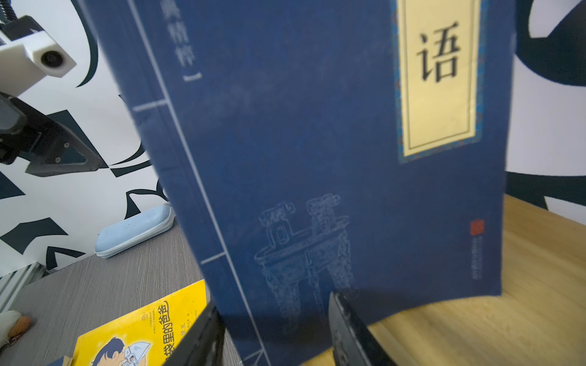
1. Sorting objects by depth in ascending order, with depth measured from the camera, which comes last, the yellow cartoon book at [139, 338] or the navy book at [320, 117]?
1. the yellow cartoon book 2. the navy book
1. the yellow cartoon book
2. To close the sideways distance to the yellow cartoon book at [139, 338], should the arm shift left or right as seen by the wrist camera?
1. right 2. left
2. left
3. If a flashlight at the yellow cartoon book at [139, 338] were aimed straight at the navy book at [320, 117], which way across the photo would its beam point, right or left?
1. left 2. right
2. right
4. First claim: the yellow cartoon book at [139, 338] is not nearer the camera than the navy book at [320, 117]. Second claim: the navy book at [320, 117] is not nearer the camera than the yellow cartoon book at [139, 338]. Which is accurate, the first claim or the second claim?
1. the second claim 2. the first claim
2. the first claim
5. Treating the picture as a map oriented with south at the top, which is further south: the yellow cartoon book at [139, 338] or the navy book at [320, 117]?
1. the yellow cartoon book 2. the navy book
2. the navy book
